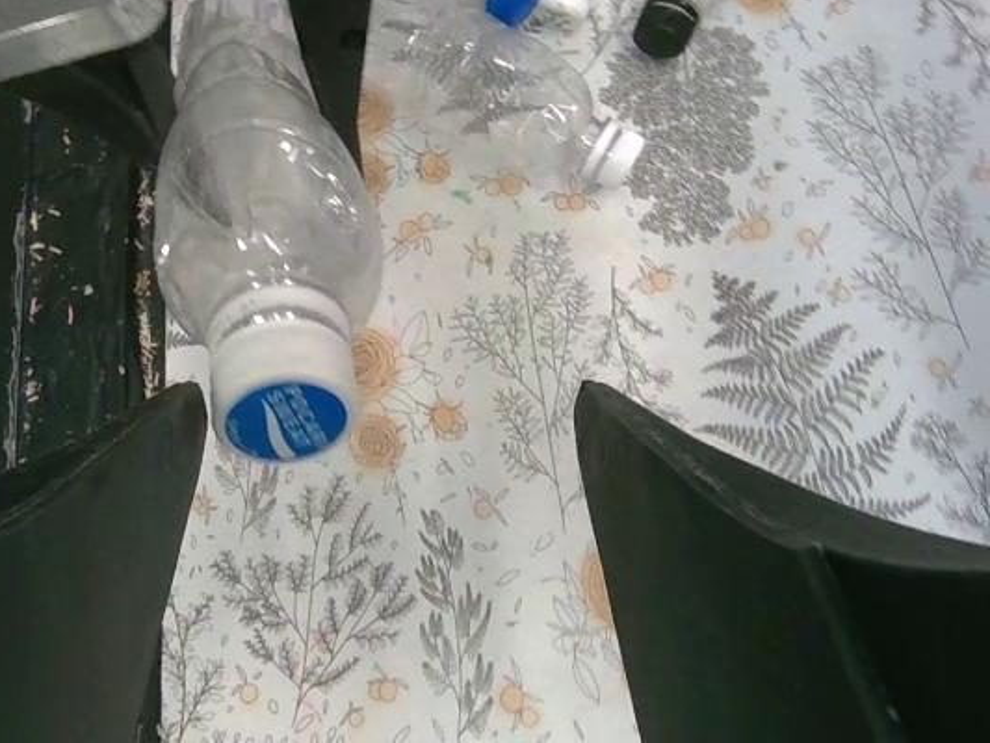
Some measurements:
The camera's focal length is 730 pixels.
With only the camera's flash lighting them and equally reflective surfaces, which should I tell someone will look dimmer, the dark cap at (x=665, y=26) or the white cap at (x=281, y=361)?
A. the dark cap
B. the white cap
A
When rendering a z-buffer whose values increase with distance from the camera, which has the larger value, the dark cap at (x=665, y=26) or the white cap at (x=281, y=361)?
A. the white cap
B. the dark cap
B
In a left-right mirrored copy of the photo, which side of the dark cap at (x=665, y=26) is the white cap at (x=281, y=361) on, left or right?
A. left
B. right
B
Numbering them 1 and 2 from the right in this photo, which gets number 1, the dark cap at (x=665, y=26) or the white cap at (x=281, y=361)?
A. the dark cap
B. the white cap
A
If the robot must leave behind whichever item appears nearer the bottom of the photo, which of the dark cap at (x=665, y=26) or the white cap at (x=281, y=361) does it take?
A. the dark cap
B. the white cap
A
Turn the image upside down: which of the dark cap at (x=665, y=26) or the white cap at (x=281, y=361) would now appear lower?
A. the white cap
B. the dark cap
B
